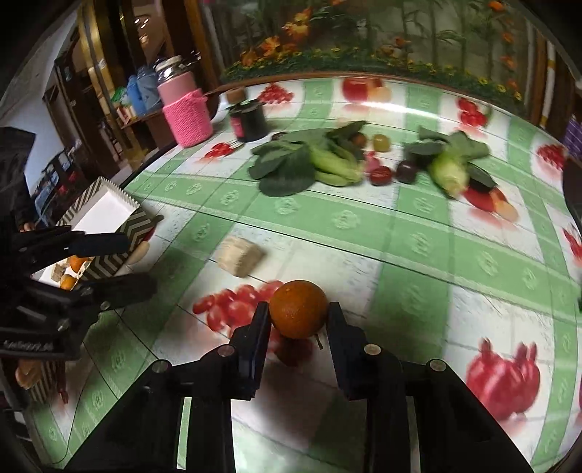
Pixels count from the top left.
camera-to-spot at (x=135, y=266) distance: 195mm
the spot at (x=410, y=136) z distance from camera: 282mm
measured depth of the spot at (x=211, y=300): 160mm
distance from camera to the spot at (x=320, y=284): 156mm
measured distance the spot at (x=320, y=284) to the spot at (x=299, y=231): 54mm
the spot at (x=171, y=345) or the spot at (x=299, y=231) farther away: The spot at (x=299, y=231)
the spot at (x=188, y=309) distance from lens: 157mm
